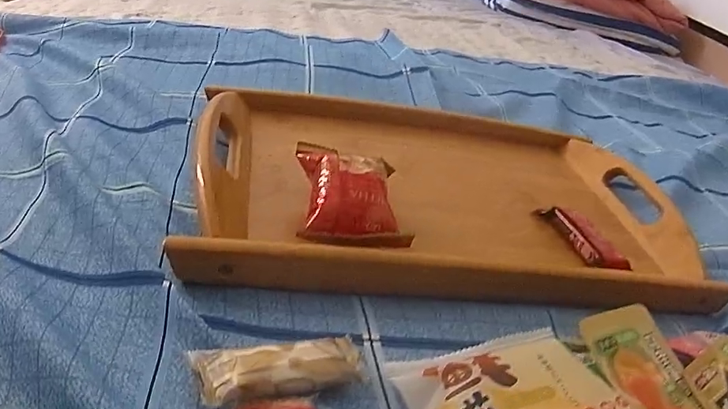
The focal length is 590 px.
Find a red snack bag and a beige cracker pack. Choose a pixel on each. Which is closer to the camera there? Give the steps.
Red snack bag: at (347, 195), depth: about 32.1 cm
Beige cracker pack: at (276, 368), depth: about 24.1 cm
Comparison: 24.1 < 32.1
Answer: beige cracker pack
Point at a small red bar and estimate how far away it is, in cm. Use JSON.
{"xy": [586, 238], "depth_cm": 35.5}
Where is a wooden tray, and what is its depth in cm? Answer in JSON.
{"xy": [452, 269], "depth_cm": 30.4}
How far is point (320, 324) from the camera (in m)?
0.29
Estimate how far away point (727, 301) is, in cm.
33.2
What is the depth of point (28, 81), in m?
0.50
